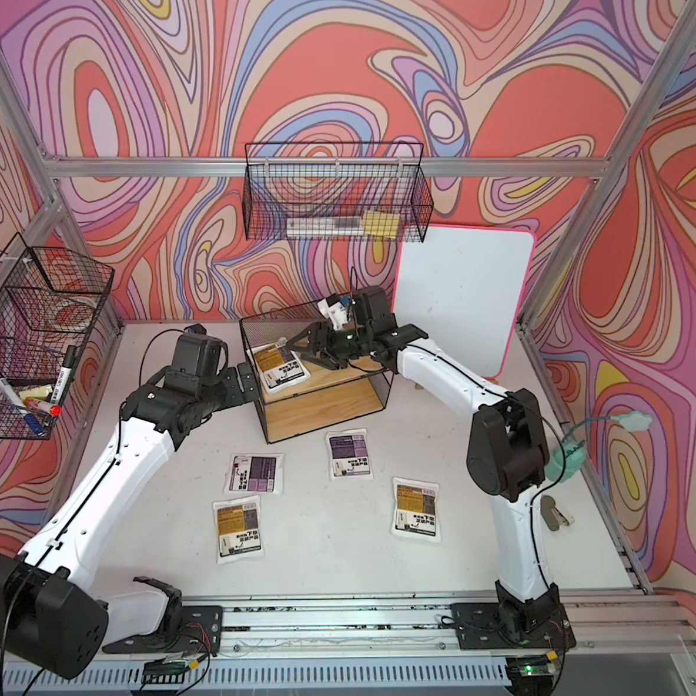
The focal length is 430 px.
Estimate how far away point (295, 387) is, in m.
0.881
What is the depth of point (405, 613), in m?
0.782
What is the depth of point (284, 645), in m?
0.738
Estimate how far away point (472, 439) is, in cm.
57.8
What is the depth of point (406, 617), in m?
0.778
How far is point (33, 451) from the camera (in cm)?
90.3
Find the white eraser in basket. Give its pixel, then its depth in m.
(335, 225), 0.844 m
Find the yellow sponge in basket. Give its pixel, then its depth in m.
(390, 223), 0.926 m
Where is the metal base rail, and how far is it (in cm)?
(273, 644), 74.0 cm
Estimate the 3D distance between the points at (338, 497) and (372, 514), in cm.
7.8
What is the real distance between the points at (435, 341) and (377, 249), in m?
0.285
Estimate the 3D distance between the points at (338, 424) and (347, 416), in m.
0.028
